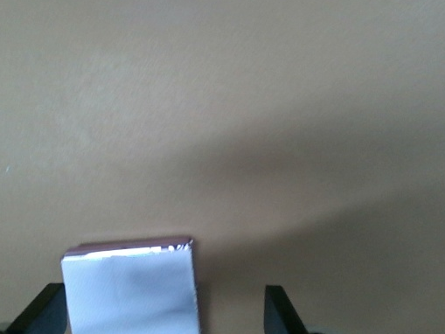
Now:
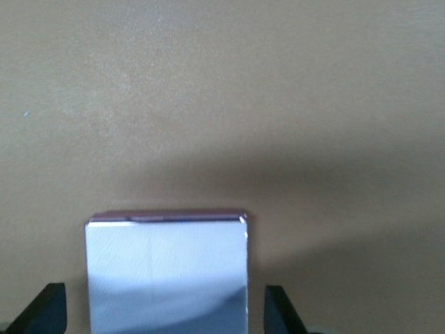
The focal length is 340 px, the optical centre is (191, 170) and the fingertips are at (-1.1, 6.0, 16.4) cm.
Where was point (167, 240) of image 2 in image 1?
[127, 267]
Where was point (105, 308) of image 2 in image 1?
[82, 325]
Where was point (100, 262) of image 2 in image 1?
[75, 288]
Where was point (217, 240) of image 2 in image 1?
[167, 265]
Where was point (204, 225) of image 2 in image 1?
[155, 254]
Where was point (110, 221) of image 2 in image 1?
[81, 255]
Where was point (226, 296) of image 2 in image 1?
[179, 309]
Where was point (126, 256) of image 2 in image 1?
[95, 282]
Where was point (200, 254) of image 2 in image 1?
[155, 277]
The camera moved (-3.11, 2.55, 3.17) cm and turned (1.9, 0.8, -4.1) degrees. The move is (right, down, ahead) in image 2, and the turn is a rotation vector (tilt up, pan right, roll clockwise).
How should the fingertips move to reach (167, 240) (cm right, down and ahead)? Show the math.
In image 1: (127, 267)
Lens distortion: small
Corrected for the turn = (127, 267) rotated by (-1.9, -0.8, 4.1) degrees = (114, 275)
Parallax in x = 114 - 167 = -53 px
Pixels from centre = 114 - 191 = -77 px
Depth = (focal length × move right - pixels from centre × move ahead) / parallax = (340 × (-3.11) - (-77) × 3.17) / (-53) = (-1057.4 - (-244.09)) / (-53) = -813.31 / (-53) = 15.3 cm
Right of the camera = (x - centre x) × depth / focal length = (167 - 191) × 15.3 / 340 = -1.1 cm
Down from the camera = (y - centre y) × depth / focal length = (240 - 170) × 15.3 / 340 = 3.1 cm
From the fingertips = (right, down, depth) - fingertips = (-1.1, 3.1, 15.3) - (-1.1, 6.0, 16.4) = (0.0, -2.9, -1.1) cm
Would closing now pinch that exact spot? no
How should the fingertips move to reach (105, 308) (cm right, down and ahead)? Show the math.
In image 1: (82, 325)
Lens distortion: small
Corrected for the turn = (82, 325) rotated by (-1.9, -0.8, 4.1) degrees = (64, 331)
Parallax in x = 64 - 105 = -41 px
Pixels from centre = 64 - 191 = -127 px
Depth = (focal length × move right - pixels from centre × move ahead) / parallax = (340 × (-3.11) - (-127) × 3.17) / (-41) = (-1057.4 - (-402.59)) / (-41) = -654.81 / (-41) = 16.0 cm
Right of the camera = (x - centre x) × depth / focal length = (105 - 191) × 16.0 / 340 = -4.0 cm
Down from the camera = (y - centre y) × depth / focal length = (308 - 170) × 16.0 / 340 = 6.5 cm
From the fingertips = (right, down, depth) - fingertips = (-4.0, 6.5, 16.0) - (-1.1, 6.0, 16.4) = (-2.9, 0.5, -0.4) cm
Would closing now pinch that exact spot? maybe
